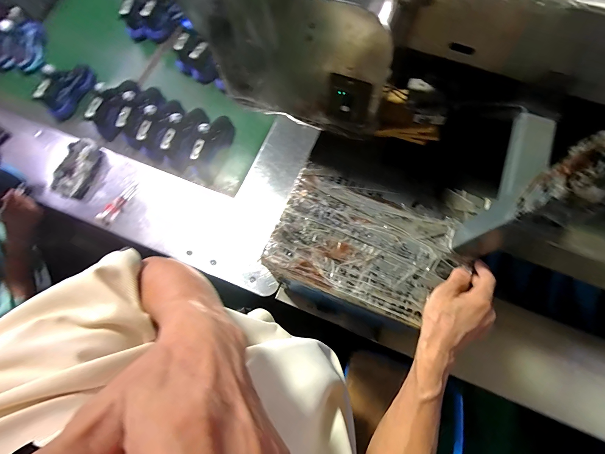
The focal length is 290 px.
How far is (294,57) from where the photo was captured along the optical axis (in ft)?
1.235

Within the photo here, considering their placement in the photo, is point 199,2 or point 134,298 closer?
point 134,298

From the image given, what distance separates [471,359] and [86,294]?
0.895 meters

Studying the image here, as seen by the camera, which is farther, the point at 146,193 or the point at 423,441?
the point at 146,193

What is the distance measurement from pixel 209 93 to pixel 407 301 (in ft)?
3.180

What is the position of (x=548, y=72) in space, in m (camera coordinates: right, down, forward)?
(0.294, -0.185, 0.344)

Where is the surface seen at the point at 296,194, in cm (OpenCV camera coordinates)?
(-1.0, -5.3, 47.0)

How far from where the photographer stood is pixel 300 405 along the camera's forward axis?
0.985 feet

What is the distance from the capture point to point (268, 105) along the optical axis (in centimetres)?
48.2

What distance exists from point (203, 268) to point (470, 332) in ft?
2.327

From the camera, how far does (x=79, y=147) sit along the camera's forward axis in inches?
36.02

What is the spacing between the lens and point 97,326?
25.0cm

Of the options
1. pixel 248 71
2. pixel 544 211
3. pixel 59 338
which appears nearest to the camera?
pixel 59 338

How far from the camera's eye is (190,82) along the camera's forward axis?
1069 millimetres

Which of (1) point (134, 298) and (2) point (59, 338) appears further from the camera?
(1) point (134, 298)

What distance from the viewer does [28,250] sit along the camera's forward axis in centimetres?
91.6

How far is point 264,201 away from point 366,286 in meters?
0.584

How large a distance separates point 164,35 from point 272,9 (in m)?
1.042

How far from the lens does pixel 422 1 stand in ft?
1.080

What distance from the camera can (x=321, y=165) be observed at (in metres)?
0.489

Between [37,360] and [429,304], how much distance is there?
398 mm

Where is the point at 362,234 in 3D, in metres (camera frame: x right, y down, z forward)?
(0.094, 0.012, 0.452)

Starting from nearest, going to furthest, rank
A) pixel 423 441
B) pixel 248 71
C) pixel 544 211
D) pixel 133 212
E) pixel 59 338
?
pixel 59 338 → pixel 544 211 → pixel 423 441 → pixel 248 71 → pixel 133 212
